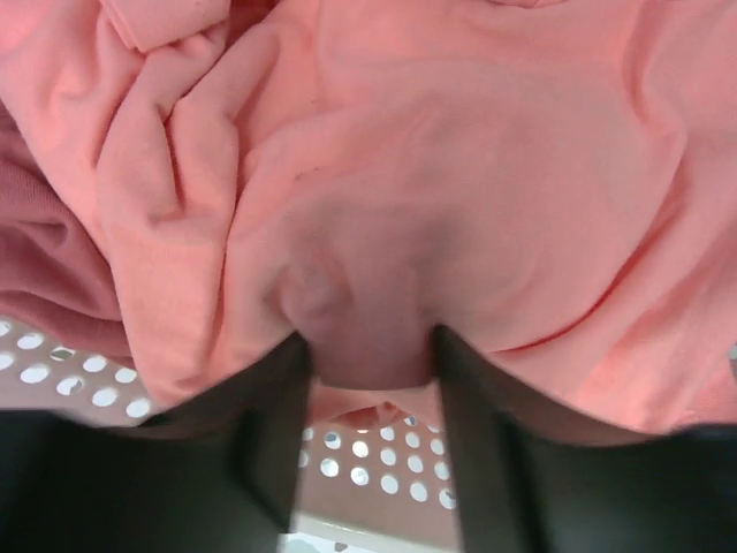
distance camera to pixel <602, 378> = 15 centimetres
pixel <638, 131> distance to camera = 14 centimetres
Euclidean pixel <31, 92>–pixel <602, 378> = 19 centimetres
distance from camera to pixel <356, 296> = 13 centimetres
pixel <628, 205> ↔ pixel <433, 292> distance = 7 centimetres
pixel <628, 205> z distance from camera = 14 centimetres
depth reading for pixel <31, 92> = 12 centimetres
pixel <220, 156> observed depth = 13 centimetres
